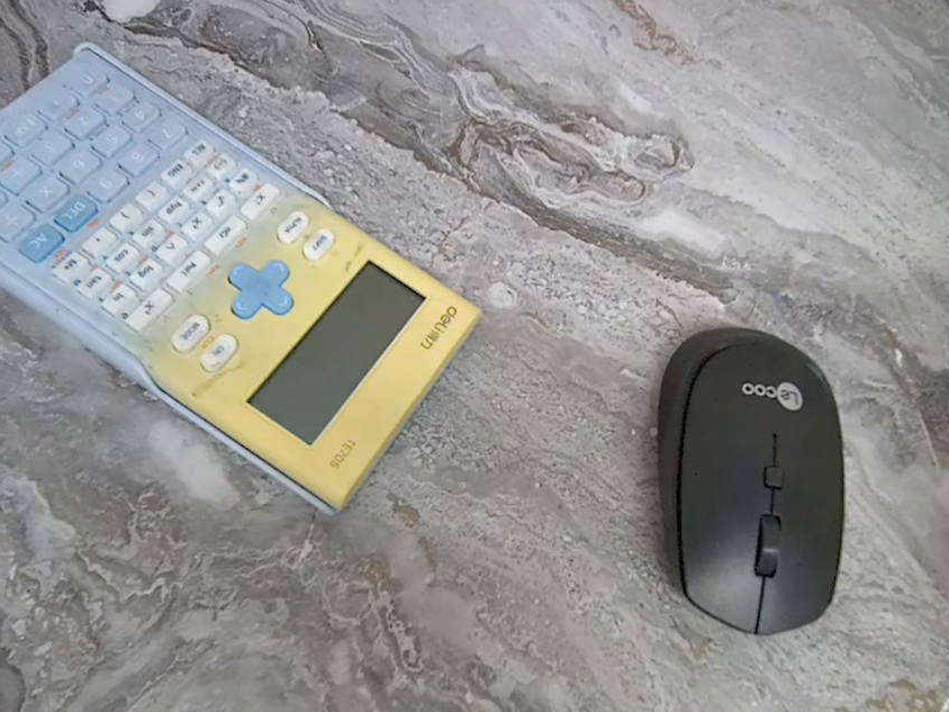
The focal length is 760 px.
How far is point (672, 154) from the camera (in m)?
0.32
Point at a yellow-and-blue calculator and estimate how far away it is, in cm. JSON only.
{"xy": [106, 205], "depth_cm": 23.3}
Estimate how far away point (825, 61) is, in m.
0.36
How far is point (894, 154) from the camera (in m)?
0.34
